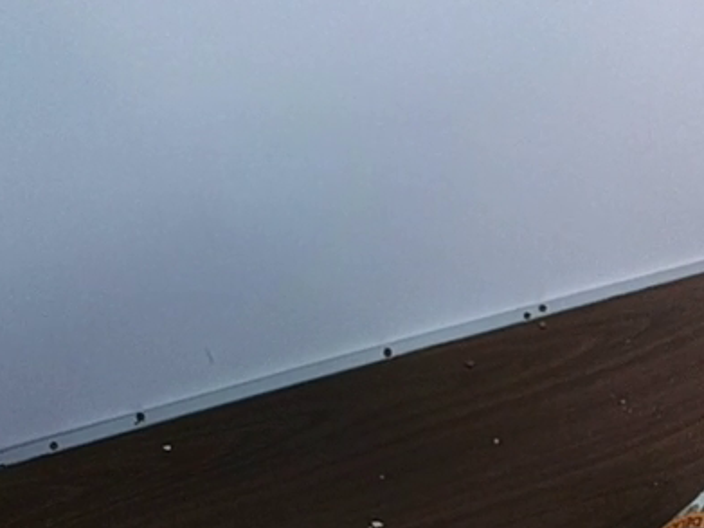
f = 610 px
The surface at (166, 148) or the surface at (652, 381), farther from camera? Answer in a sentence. I think the surface at (652, 381).
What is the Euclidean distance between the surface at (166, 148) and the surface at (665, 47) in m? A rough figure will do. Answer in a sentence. It's about 0.49m.
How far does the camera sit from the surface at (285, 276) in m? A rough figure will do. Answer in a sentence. Its depth is about 0.57m.
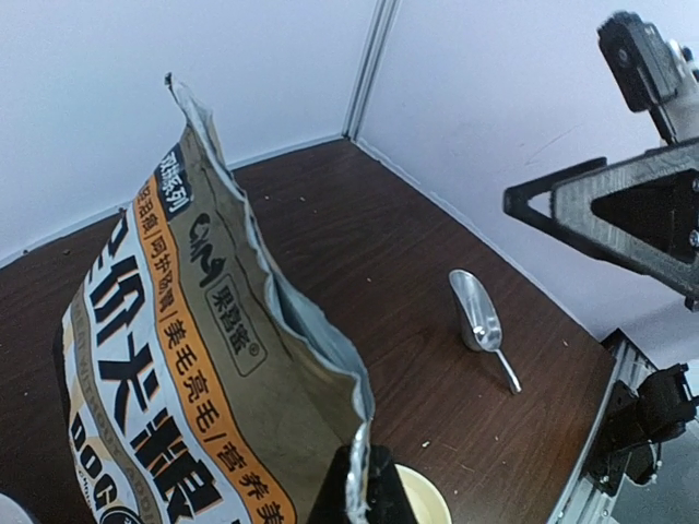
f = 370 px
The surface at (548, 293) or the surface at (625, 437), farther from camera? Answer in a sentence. I think the surface at (548, 293).
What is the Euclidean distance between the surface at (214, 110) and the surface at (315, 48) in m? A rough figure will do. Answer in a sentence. It's about 0.22m.
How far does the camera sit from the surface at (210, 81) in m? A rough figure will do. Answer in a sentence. Its depth is about 0.49m.
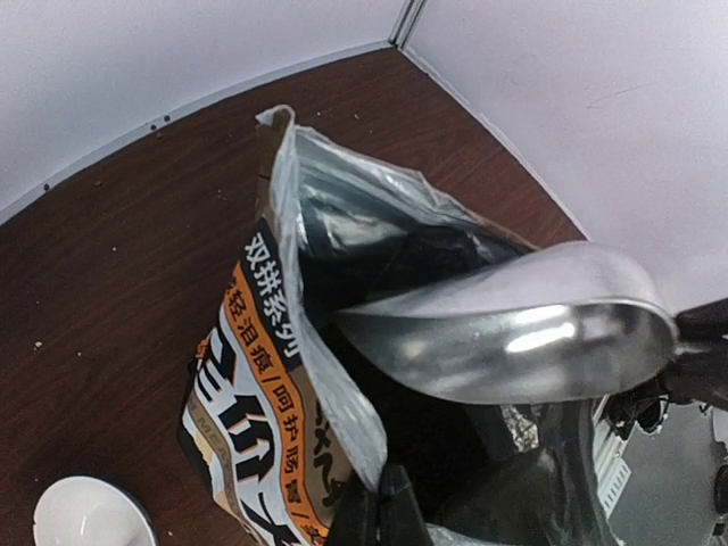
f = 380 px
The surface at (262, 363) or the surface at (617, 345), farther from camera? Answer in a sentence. I think the surface at (262, 363).
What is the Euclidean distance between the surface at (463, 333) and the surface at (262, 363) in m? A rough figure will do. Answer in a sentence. It's about 0.08m.
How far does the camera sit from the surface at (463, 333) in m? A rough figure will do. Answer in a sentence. Its depth is about 0.10m.
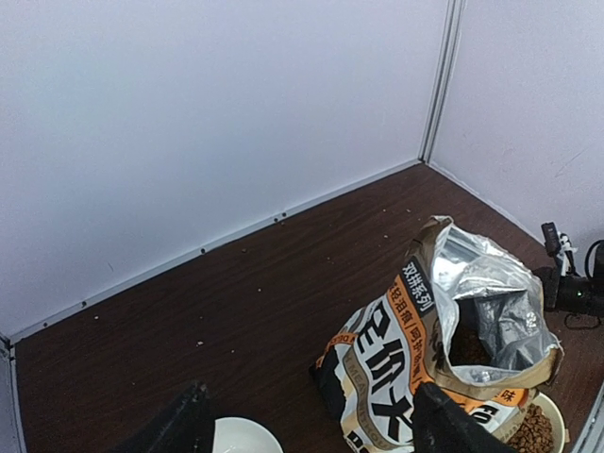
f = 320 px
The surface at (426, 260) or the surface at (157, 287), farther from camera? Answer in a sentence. I think the surface at (157, 287).
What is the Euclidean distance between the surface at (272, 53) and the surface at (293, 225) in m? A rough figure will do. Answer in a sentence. It's about 0.34m.
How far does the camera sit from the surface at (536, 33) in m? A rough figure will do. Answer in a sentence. Its depth is about 0.49m.
